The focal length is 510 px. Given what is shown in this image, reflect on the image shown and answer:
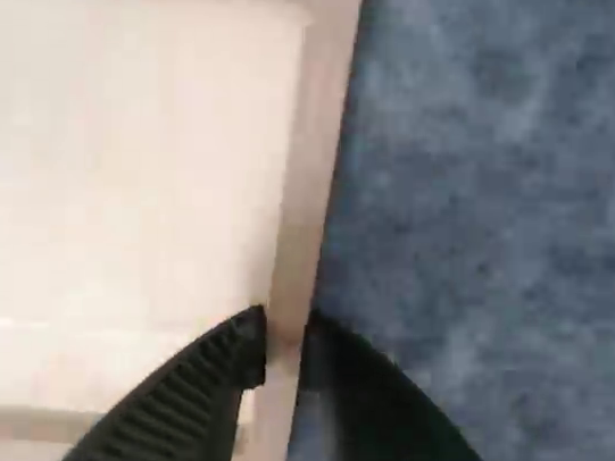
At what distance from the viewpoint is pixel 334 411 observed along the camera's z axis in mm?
93

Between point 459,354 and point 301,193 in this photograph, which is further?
point 459,354

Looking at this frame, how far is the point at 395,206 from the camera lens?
121 mm

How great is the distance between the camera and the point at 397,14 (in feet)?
0.35

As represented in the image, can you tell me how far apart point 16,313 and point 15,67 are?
0.194ft

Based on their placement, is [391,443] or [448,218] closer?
[391,443]

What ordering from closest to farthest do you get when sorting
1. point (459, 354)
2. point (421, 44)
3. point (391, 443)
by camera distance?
point (391, 443)
point (421, 44)
point (459, 354)

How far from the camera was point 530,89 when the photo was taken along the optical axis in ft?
0.37

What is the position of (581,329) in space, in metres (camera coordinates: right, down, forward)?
(0.068, 0.025, 0.130)

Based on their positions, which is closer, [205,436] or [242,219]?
[205,436]

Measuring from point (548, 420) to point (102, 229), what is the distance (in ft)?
0.41

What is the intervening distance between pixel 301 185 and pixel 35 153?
60 mm

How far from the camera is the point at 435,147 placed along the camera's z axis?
0.12 m

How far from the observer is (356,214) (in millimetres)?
122

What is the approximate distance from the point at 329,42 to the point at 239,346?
6.4 cm

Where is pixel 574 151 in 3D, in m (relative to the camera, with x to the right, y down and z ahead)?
(0.059, -0.017, 0.116)

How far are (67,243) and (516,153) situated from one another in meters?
0.10

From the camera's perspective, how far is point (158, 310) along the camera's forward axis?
0.418 ft

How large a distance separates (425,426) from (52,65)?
0.336ft

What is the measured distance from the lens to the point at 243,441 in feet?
0.44

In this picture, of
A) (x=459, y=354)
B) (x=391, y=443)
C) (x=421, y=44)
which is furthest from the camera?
(x=459, y=354)

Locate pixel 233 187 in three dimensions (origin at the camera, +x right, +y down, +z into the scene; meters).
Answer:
(-0.017, -0.010, 0.117)

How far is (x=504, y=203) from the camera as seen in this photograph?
12.0 centimetres
